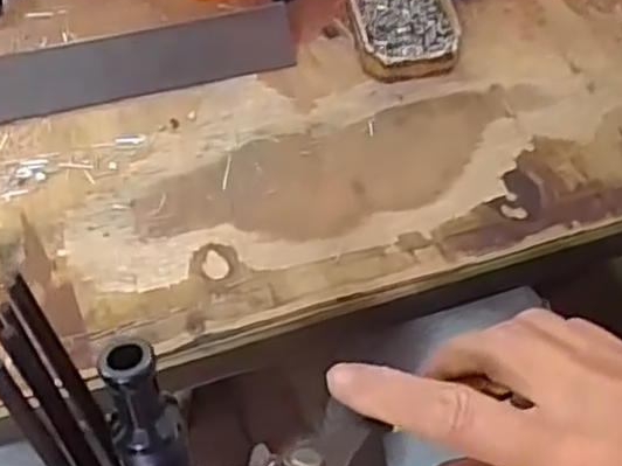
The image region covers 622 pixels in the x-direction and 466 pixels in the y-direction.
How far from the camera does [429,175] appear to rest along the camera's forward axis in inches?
17.51

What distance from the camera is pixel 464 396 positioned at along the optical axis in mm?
244

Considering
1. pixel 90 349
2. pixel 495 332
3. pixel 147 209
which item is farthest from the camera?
pixel 147 209

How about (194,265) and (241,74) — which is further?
(241,74)

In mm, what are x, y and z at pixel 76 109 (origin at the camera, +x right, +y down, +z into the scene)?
(-142, -75, 476)

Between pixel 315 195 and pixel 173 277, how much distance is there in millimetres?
91

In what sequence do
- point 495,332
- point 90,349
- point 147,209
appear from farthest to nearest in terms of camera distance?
point 147,209 > point 90,349 > point 495,332

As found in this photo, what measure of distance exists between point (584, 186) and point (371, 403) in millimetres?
233

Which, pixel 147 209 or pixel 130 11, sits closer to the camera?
pixel 147 209

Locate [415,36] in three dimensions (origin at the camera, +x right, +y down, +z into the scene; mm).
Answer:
(65, -122, 489)

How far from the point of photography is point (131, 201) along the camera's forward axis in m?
0.44

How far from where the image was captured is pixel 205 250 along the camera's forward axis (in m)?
0.42

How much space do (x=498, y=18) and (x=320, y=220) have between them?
18.6 centimetres

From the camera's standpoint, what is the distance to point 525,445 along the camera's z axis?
234mm

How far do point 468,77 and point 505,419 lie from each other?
0.29m

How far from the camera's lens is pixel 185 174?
0.45 metres

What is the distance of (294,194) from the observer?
17.47 inches

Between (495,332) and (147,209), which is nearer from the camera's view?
(495,332)

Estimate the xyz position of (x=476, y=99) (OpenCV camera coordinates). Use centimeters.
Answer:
(9.9, -8.0, 47.2)

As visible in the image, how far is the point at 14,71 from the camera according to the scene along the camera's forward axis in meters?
0.46

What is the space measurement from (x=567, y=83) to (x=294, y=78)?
0.16 metres

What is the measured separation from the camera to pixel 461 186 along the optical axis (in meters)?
0.44

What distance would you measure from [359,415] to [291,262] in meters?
0.17
